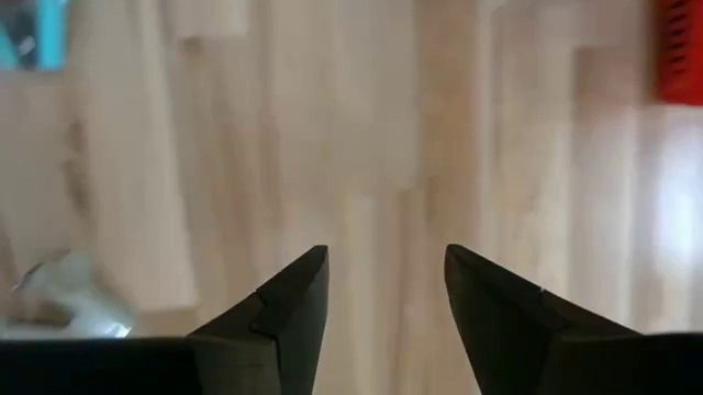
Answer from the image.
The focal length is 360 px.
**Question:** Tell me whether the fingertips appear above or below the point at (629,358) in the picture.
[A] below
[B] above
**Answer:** B

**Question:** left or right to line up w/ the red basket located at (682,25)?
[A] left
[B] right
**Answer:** B

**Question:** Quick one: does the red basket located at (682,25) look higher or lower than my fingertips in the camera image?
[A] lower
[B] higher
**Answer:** B

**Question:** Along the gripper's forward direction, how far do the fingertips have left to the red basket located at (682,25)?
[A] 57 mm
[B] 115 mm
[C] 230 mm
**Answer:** B

